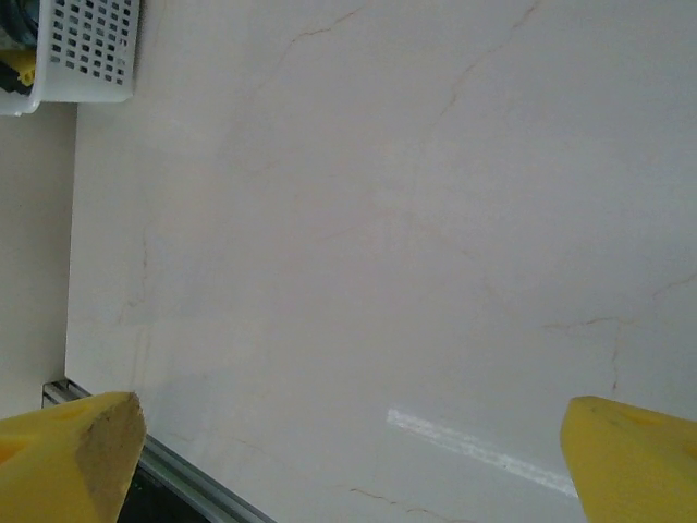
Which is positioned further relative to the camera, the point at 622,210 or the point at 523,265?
the point at 523,265

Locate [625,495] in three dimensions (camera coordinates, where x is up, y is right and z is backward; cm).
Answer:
(-4.1, 4.9, -7.4)

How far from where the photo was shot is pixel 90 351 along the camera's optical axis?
0.567 m

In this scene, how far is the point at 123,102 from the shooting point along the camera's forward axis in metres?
0.509

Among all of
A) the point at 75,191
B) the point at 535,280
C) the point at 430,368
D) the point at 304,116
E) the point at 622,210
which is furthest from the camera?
the point at 75,191

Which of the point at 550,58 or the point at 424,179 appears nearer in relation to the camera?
the point at 550,58

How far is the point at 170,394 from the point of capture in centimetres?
45.9

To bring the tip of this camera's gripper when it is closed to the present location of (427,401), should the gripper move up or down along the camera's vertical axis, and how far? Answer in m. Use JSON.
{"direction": "down", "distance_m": 0.059}

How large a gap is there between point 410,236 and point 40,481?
245mm

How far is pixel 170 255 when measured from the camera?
45.5 cm

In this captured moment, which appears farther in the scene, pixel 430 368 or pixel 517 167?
pixel 430 368

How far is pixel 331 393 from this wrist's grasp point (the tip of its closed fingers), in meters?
0.245

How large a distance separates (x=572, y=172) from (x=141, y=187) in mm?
443

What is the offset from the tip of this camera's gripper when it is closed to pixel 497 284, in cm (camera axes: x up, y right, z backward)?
(2.0, 8.8, -16.0)

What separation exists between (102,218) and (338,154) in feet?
1.241

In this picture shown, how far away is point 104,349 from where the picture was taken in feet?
1.793

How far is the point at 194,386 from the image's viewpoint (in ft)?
1.419

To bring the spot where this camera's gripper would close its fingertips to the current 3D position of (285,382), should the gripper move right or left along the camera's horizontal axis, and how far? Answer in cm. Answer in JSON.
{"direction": "left", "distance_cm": 5.2}

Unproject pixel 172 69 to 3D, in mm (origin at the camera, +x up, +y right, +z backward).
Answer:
(203, -184, -449)

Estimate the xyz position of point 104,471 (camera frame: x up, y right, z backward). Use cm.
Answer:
(-4.0, -4.7, -8.2)

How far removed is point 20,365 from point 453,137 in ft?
2.298

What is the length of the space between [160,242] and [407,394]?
0.321 meters

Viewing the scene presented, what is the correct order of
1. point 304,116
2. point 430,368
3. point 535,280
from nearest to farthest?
point 535,280, point 430,368, point 304,116

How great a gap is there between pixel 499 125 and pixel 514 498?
0.723 ft

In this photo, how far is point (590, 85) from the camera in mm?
225

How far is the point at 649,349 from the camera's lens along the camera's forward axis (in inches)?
8.30

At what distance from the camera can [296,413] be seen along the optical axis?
35.1cm
